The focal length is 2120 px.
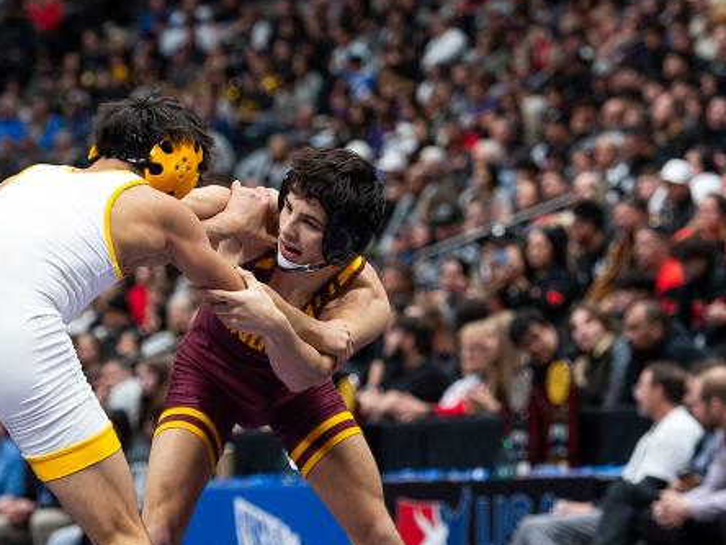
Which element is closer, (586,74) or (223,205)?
(223,205)

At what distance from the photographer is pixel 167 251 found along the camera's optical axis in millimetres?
5191

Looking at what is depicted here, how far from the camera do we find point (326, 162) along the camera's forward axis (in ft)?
18.7

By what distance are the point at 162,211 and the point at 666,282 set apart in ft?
30.4

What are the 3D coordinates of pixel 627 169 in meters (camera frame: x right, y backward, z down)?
(2.20, -17.72, -0.85)

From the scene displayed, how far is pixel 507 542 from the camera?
12.3 metres

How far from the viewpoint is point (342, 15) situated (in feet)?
88.8

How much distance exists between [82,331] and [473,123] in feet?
15.0

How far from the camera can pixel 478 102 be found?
2228 cm

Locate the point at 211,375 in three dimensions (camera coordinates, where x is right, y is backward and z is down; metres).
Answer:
(-0.44, -6.18, 0.30)

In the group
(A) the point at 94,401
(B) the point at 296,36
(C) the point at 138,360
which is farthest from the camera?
(B) the point at 296,36

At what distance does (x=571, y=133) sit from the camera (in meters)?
19.8

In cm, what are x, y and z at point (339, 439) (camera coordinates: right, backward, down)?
(-7, -594, 47)

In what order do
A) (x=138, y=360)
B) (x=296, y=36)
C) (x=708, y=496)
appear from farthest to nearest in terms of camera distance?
(x=296, y=36)
(x=138, y=360)
(x=708, y=496)

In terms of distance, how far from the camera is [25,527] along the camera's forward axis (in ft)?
51.6

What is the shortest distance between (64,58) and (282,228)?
984 inches

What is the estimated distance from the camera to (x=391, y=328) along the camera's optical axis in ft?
48.7

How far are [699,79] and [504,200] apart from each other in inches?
84.9

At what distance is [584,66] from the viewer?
69.3 ft

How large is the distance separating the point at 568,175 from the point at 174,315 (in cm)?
392

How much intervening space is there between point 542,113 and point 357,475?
15098mm

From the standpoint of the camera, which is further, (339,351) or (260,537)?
(260,537)

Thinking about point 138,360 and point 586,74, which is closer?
point 138,360
